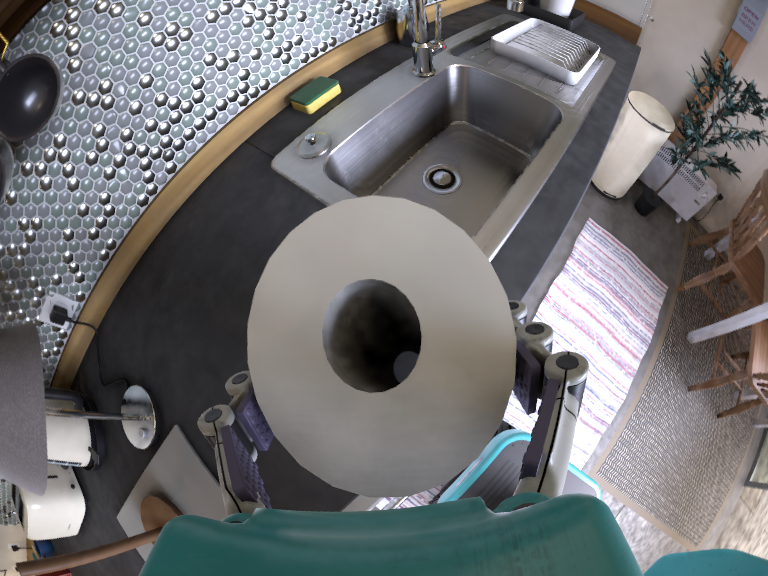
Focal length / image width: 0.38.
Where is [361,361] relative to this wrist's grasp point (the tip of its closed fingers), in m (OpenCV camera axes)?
(-0.013, 0.015, 0.008)

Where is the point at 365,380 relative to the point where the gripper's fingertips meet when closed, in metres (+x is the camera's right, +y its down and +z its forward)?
(-0.010, 0.019, -0.014)

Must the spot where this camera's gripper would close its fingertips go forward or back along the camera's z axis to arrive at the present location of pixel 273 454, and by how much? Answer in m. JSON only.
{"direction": "forward", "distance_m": 0.174}

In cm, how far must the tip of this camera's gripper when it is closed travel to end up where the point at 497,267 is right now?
26.5

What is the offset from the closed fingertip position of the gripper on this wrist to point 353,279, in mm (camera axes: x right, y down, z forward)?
(-12, -28, -42)

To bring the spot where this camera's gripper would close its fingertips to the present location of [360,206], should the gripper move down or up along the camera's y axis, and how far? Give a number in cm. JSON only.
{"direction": "up", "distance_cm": 5.8}

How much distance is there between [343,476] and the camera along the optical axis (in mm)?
83

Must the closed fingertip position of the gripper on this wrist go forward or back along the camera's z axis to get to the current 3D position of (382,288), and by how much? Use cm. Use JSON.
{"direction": "back", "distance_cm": 3.5}

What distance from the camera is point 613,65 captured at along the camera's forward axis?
1.636ft

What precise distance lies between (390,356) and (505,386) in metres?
0.19

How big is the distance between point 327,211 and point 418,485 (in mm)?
108

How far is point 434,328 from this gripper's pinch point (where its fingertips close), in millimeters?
56

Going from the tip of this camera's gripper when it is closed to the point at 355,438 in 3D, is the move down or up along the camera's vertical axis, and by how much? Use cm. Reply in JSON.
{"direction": "down", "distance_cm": 2.4}

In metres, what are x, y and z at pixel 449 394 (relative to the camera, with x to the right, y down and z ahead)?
(0.021, 0.034, 0.088)

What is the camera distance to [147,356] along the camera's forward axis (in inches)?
15.56

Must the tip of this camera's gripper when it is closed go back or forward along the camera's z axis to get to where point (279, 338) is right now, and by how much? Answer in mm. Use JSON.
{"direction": "back", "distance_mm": 46}

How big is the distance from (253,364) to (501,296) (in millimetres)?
93

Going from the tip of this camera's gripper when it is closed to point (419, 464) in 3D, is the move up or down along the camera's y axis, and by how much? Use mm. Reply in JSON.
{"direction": "down", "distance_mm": 31}

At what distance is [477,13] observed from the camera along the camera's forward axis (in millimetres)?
648

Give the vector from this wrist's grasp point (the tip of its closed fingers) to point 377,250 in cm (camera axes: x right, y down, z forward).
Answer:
(-0.3, -3.9, -4.0)
